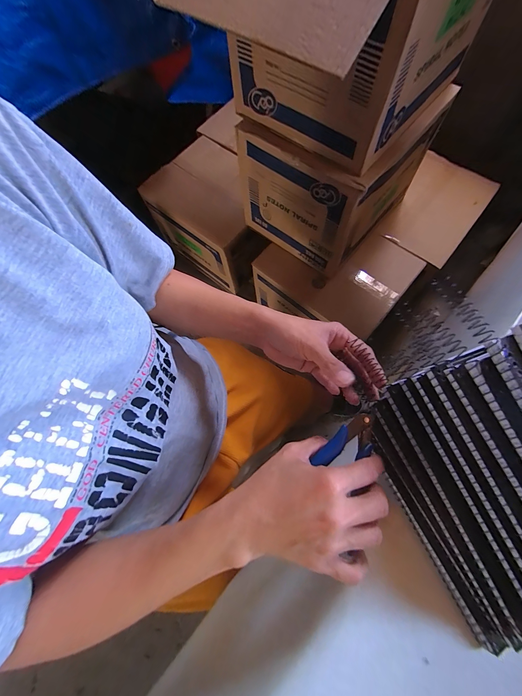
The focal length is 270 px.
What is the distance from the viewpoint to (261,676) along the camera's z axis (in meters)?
0.229

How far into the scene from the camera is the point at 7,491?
0.161 metres

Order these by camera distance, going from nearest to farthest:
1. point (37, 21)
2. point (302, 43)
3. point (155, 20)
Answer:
point (302, 43), point (37, 21), point (155, 20)

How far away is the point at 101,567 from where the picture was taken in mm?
220

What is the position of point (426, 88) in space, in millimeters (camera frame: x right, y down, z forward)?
(318, -499, 525)

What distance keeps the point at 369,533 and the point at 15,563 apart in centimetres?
24.1

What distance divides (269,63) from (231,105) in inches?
28.25

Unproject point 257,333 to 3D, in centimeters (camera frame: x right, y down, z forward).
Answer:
(-0.4, -1.6, 31.2)

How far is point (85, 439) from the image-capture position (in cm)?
20.8

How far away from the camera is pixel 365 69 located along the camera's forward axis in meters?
0.403

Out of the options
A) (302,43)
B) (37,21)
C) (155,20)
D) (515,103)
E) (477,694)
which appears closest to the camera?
(477,694)

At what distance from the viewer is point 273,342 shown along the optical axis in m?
0.302

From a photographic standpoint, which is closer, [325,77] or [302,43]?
[302,43]

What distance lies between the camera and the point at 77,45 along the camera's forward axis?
0.641 m

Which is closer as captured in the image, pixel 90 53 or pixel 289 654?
pixel 289 654

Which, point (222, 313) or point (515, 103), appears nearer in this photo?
point (222, 313)

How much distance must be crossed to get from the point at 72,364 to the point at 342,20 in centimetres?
46.0

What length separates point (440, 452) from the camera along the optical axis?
8.87 inches

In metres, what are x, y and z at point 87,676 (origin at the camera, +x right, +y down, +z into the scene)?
(-0.538, 1.016, 0.843)

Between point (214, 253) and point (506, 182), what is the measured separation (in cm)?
113.1

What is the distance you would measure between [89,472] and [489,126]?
4.905 ft

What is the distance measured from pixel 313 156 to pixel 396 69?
0.681 ft

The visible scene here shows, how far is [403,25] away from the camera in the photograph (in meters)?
0.338
